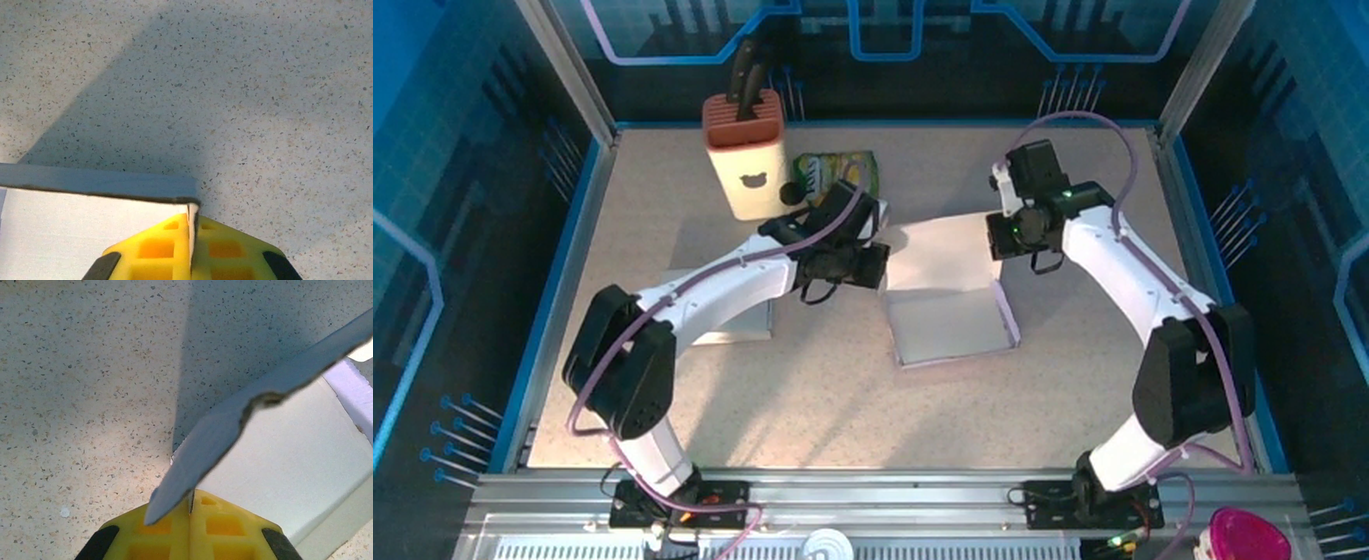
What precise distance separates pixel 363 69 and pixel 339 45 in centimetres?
3.4

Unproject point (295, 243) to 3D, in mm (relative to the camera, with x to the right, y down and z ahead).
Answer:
(108, 101, 226)

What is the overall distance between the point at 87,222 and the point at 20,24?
0.723 ft

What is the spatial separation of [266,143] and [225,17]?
13.7 centimetres

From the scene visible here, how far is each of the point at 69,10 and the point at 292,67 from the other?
24.2 centimetres

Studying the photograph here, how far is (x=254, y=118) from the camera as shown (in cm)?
23.1

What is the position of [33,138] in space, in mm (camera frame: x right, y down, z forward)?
(-161, -5, 236)

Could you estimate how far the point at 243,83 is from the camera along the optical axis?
0.233 m

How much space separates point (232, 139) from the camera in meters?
0.231

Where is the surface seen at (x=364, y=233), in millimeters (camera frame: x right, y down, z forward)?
(176, 90, 225)

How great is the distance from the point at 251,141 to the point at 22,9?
280mm

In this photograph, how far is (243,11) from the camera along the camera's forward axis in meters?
0.235

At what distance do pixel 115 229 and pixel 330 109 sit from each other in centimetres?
24.9

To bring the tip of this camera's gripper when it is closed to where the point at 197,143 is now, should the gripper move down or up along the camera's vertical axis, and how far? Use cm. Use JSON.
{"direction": "up", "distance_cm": 3.4}

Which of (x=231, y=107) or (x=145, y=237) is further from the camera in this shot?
(x=231, y=107)

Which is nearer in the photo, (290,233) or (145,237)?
(145,237)

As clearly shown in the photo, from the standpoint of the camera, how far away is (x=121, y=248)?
66 millimetres

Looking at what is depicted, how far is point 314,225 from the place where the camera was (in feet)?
0.741

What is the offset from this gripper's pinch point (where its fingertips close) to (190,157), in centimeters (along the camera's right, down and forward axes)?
(0.2, -2.0, 13.8)

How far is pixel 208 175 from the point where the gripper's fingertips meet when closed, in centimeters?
13.9

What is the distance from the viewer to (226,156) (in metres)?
0.230

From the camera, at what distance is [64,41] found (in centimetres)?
23.9

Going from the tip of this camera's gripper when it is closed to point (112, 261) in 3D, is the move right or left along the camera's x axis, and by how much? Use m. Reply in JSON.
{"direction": "left", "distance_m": 0.021}

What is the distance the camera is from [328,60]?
231 millimetres
